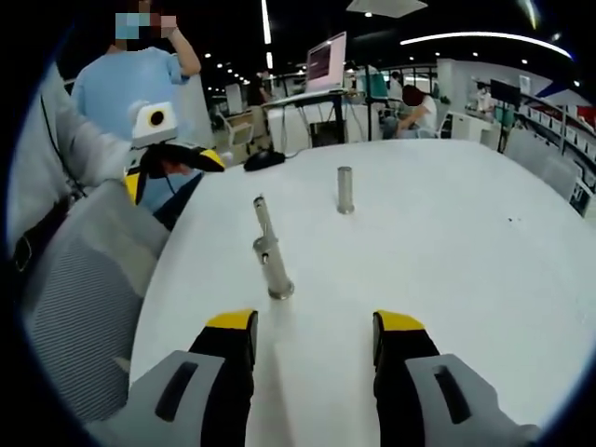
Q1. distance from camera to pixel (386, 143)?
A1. 55.8 cm

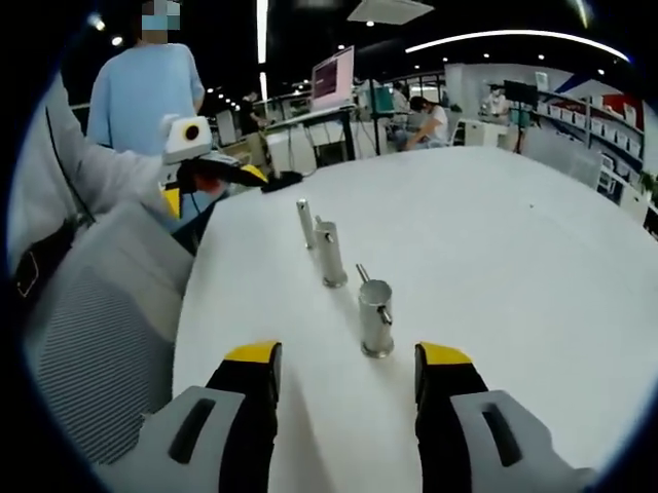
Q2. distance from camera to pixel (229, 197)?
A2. 54.1 cm

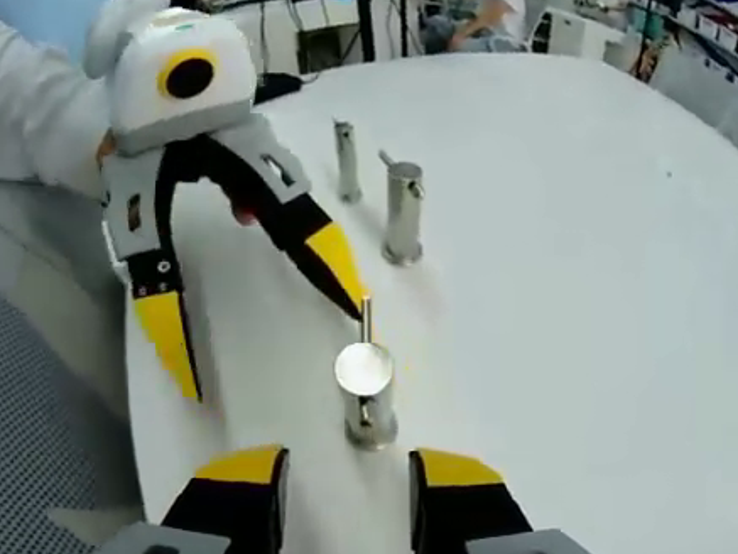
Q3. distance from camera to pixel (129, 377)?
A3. 17.9 cm

